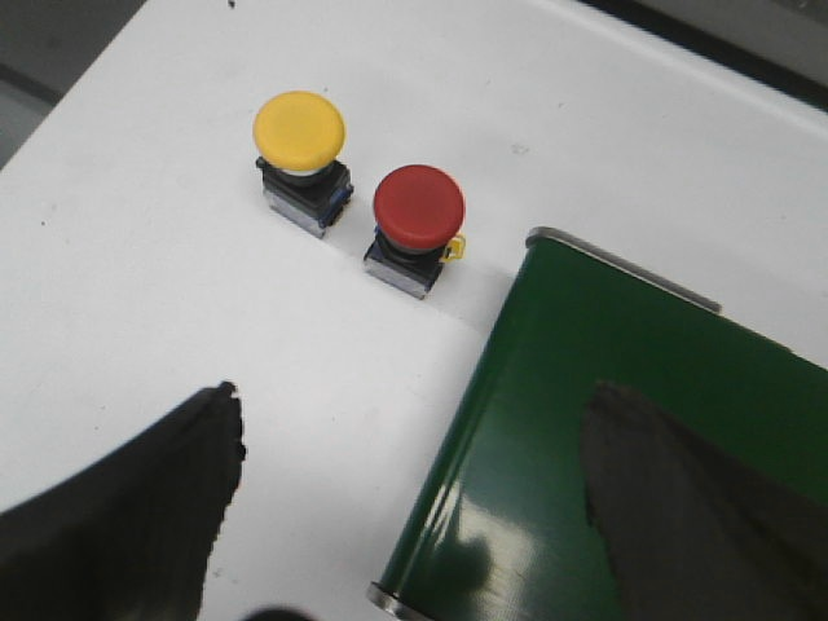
From the image, the width of the yellow button located at (298, 128) is estimated at 4 cm.
From the image, the width of the red button located at (418, 201) is estimated at 4 cm.
The range from the camera to the yellow button located at (298, 128) is 27 cm.
Straight-line distance, the red button located at (418, 201) to the yellow button located at (298, 128): 6 cm.
